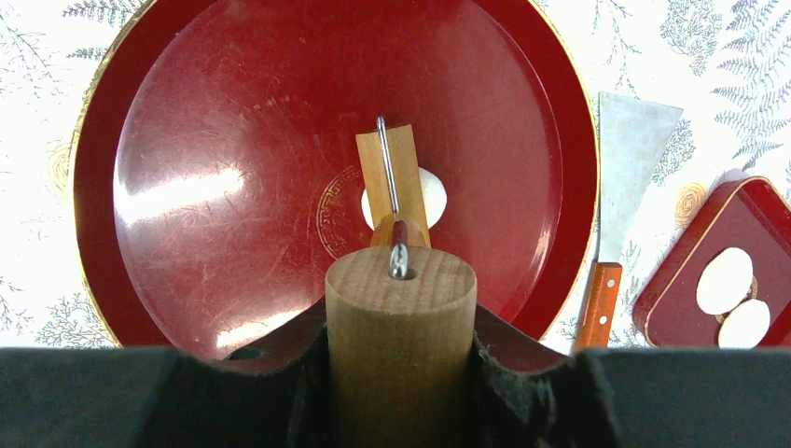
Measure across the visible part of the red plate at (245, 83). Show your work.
Real size ≈ 29.8 cm
Edge pixels: (75, 178), (597, 178)
Apparent size = 597 − 75 = 522 px
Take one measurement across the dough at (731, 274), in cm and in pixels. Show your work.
Real size ≈ 6.5 cm
Edge pixels: (700, 307), (749, 257)
Apparent size = √((749 − 700)² + (307 − 257)²) = 70 px
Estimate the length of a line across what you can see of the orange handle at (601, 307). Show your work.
Real size ≈ 2.3 cm
Edge pixels: (584, 304), (613, 310)
Apparent size = √((613 − 584)² + (310 − 304)²) = 30 px
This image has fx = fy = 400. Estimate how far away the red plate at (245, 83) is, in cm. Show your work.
Depth = focal length × real size ÷ apparent size = 400 × 29.8 ÷ 522 = 22.8 cm
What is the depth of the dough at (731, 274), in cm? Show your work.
Depth = focal length × real size ÷ apparent size = 400 × 6.5 ÷ 70 = 37.1 cm
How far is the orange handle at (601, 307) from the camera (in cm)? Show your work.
Depth = focal length × real size ÷ apparent size = 400 × 2.3 ÷ 30 = 30.7 cm
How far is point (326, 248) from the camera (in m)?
0.249
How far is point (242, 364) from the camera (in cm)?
6.7
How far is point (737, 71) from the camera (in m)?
0.317
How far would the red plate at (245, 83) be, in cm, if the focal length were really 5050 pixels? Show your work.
Depth = focal length × real size ÷ apparent size = 5050 × 29.8 ÷ 522 = 288.3 cm
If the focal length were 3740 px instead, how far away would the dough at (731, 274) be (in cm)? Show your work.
Depth = focal length × real size ÷ apparent size = 3740 × 6.5 ÷ 70 = 347.3 cm
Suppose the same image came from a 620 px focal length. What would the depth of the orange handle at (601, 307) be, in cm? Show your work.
Depth = focal length × real size ÷ apparent size = 620 × 2.3 ÷ 30 = 47.5 cm
